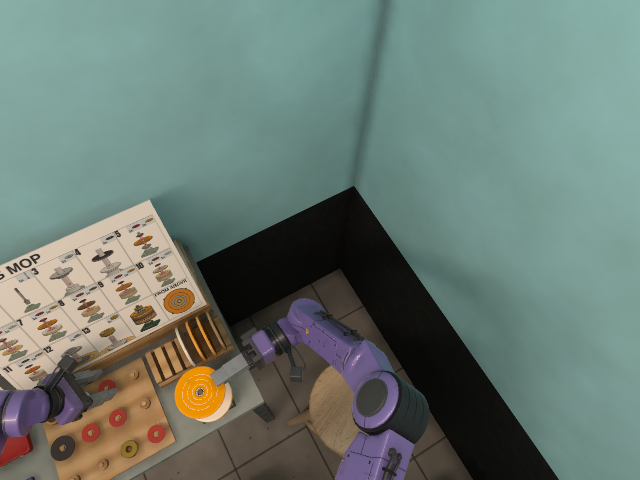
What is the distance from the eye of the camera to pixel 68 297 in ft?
3.06

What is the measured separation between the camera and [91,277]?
3.062 feet

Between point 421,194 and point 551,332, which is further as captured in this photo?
point 421,194

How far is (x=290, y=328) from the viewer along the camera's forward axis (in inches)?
37.82

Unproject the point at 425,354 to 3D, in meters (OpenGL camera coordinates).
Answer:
(0.358, -0.388, -1.579)

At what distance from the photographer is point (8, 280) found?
2.834 feet

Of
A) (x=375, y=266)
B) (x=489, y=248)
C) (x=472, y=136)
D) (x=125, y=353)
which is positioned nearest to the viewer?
(x=472, y=136)

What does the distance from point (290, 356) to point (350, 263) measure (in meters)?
0.98

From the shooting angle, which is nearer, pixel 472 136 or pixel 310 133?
pixel 472 136

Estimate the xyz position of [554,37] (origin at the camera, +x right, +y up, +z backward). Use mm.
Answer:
(295, 254, -585)

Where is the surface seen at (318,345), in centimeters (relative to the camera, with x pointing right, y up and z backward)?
(-0.3, -20.0, -88.1)

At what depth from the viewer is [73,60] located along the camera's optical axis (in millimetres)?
651

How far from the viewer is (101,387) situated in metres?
1.05

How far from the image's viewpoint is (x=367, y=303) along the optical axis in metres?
1.94

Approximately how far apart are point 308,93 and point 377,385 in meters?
0.61

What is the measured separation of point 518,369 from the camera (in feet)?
3.45

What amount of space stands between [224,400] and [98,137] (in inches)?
23.14

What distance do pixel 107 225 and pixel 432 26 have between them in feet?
2.27

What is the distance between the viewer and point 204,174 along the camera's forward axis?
1018mm

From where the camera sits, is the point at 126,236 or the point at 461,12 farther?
the point at 126,236

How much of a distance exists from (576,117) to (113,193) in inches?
31.76

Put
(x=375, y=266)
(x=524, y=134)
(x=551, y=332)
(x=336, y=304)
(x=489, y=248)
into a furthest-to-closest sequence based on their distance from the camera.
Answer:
(x=336, y=304) → (x=375, y=266) → (x=489, y=248) → (x=551, y=332) → (x=524, y=134)

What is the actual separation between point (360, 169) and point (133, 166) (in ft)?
2.18
